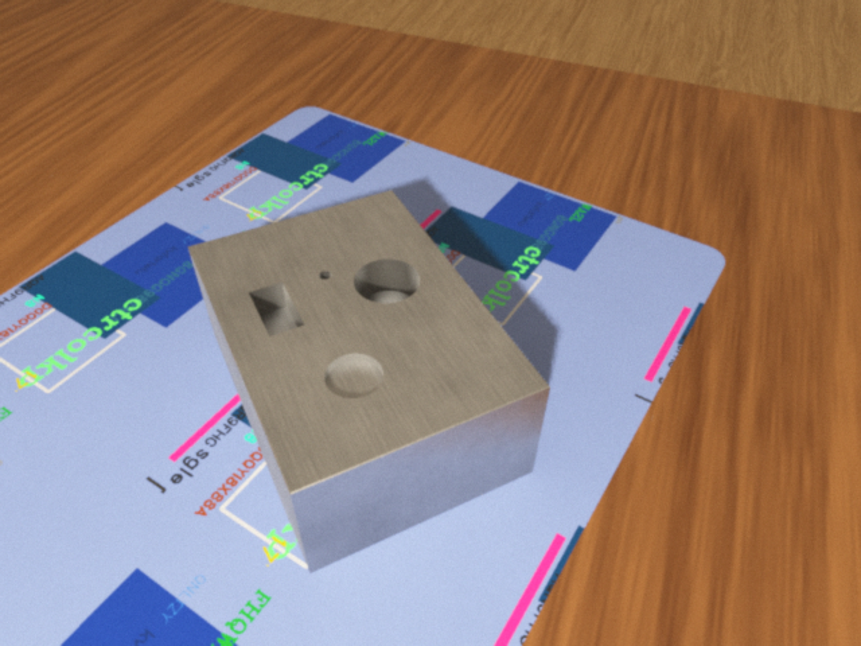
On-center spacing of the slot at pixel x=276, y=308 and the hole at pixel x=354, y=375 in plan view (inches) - 2.2 inches
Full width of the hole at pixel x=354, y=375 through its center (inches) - 1.0 inches
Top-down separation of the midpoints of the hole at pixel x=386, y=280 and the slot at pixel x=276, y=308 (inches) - 2.1 inches
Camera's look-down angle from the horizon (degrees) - 45 degrees
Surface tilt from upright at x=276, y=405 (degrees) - 90 degrees
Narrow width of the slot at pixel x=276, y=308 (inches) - 0.6 inches
